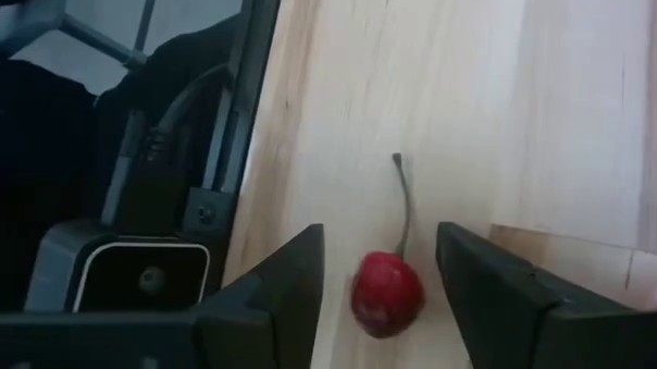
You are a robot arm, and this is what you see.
Q: Along the tool's up/down axis, how far is the red cherry from the gripper's pointing line? A rough figure will do. Reply in plain English.
A: The gripper's vertical error to the red cherry, expressed in its own frame, is 1 cm down.
